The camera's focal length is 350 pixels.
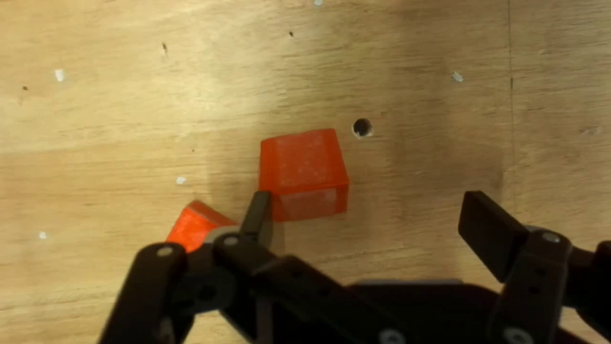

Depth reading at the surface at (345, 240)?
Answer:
19.5 cm.
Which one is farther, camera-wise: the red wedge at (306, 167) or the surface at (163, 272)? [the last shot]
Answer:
The red wedge at (306, 167).
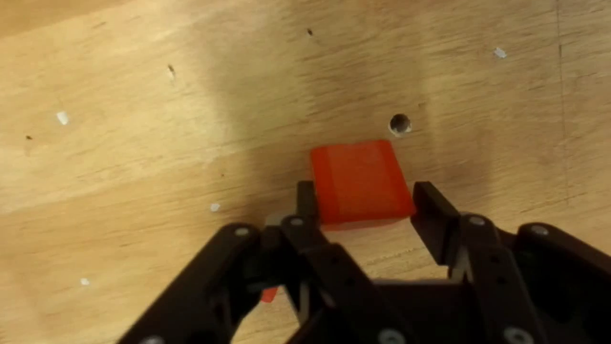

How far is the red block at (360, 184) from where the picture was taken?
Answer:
15.3 cm.
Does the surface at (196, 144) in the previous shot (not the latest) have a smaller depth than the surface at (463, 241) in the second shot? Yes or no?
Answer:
No.
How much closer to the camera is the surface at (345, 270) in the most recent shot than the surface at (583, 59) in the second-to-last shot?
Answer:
9.1 cm.
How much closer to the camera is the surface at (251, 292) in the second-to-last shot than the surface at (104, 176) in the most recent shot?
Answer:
7.4 cm.
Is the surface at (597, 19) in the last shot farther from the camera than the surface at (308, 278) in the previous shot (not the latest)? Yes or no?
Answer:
Yes.
